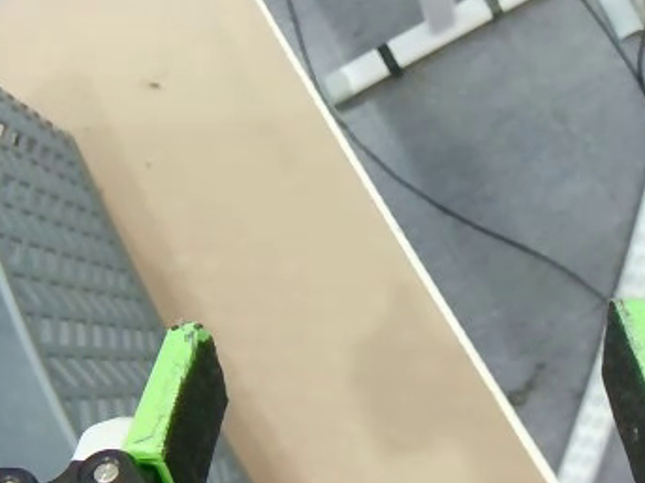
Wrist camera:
Q1. Could you estimate how far the spot at (x=185, y=166) is from the camera? Tell me briefly.
A1. Looks like 35 centimeters.

Q2. Find the depth of the spot at (x=219, y=474). Tell me briefly.
A2. Its depth is about 29 centimeters.

Q3. How far is the spot at (x=523, y=62) from me, looking through this camera? Tell me briefly.
A3. 121 centimeters or so.

Q4. the spot at (x=373, y=108) vs the spot at (x=81, y=354), which is further away
Tell me briefly.
A4. The spot at (x=373, y=108) is further.

